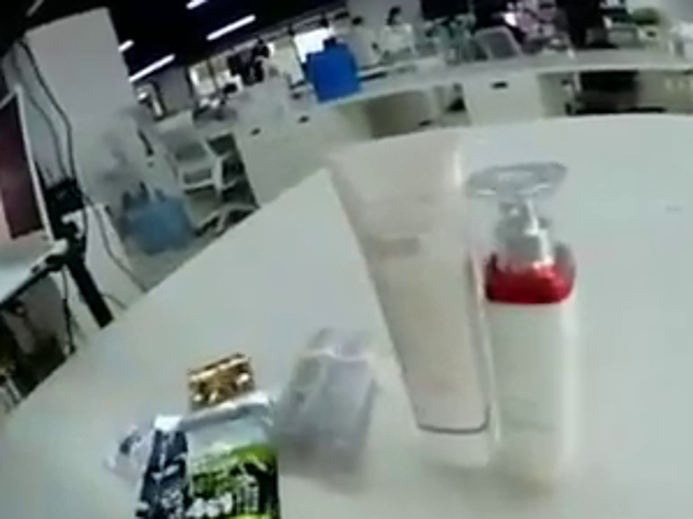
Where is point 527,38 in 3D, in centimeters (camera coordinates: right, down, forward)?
(167.8, -219.4, 412.4)

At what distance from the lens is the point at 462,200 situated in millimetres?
196

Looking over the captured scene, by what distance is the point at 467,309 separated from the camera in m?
0.21

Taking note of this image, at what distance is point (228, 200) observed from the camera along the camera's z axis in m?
3.66

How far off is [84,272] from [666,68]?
8.015 feet

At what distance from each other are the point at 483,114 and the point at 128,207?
3.04 meters

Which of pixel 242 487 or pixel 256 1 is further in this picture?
pixel 256 1

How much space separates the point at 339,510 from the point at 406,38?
19.545ft

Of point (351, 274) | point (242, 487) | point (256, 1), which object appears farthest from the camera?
point (256, 1)

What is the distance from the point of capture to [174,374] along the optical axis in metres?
0.46

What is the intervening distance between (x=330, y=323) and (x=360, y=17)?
5.92 meters

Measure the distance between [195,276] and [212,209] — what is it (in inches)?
122.74

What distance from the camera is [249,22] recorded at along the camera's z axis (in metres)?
5.31

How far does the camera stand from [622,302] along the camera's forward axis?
352mm

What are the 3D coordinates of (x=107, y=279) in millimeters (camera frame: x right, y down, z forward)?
(-1111, 60, 2077)

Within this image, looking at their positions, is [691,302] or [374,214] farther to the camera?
[691,302]

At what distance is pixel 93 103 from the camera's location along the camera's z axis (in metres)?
4.27

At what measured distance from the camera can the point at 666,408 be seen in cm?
24.1

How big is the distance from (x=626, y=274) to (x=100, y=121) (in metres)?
4.99

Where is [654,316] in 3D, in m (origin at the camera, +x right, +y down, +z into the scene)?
(0.239, 0.037, 0.323)

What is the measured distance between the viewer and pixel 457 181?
0.635 feet

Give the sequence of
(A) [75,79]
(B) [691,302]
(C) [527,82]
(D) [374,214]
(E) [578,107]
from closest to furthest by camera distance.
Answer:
(D) [374,214] → (B) [691,302] → (C) [527,82] → (E) [578,107] → (A) [75,79]

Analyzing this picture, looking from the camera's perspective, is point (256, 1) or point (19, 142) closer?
point (19, 142)
